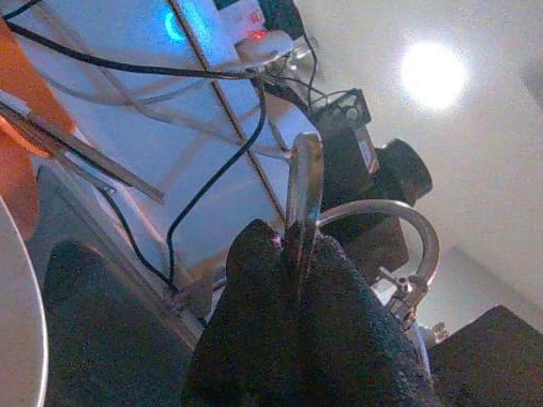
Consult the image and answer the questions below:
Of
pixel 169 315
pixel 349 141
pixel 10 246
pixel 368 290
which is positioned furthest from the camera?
pixel 349 141

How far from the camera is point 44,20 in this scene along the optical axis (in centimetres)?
38.8

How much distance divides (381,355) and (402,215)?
18.45 inches

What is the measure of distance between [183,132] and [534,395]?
0.562 meters

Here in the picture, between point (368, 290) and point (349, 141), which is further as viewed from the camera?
point (349, 141)

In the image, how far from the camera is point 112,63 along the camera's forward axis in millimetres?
411

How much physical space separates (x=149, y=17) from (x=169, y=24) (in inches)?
0.82

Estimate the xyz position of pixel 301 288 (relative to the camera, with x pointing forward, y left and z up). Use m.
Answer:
(0.076, -0.005, -0.015)

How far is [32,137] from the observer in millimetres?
264

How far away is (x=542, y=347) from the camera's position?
2.006 feet

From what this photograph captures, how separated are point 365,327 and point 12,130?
0.800 feet

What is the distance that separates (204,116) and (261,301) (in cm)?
44.7

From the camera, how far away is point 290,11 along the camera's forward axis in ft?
1.782

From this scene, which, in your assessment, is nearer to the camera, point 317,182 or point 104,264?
point 317,182

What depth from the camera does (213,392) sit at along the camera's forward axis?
5.9 cm

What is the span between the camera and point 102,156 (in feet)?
0.949

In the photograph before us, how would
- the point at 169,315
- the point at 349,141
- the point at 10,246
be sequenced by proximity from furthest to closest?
the point at 349,141, the point at 169,315, the point at 10,246

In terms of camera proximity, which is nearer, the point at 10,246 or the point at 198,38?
the point at 10,246

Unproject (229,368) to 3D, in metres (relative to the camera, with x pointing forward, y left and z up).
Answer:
(0.061, 0.006, -0.024)

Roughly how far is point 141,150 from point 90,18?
147 millimetres

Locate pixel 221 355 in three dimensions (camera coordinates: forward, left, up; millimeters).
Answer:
(63, 8, -22)

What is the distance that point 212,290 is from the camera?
0.547m

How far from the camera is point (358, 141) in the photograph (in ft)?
2.401
